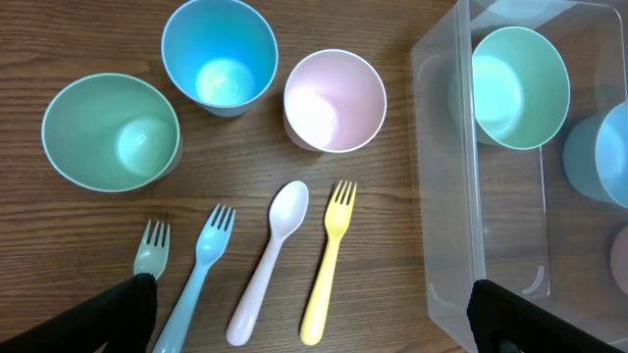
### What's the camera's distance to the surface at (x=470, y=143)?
Maybe 237 millimetres.

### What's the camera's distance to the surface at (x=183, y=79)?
Maybe 249 millimetres.

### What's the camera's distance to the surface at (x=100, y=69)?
Maybe 273 millimetres.

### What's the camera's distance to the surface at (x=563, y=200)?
Maybe 350 millimetres.

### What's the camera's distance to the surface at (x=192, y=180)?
Maybe 288 millimetres.

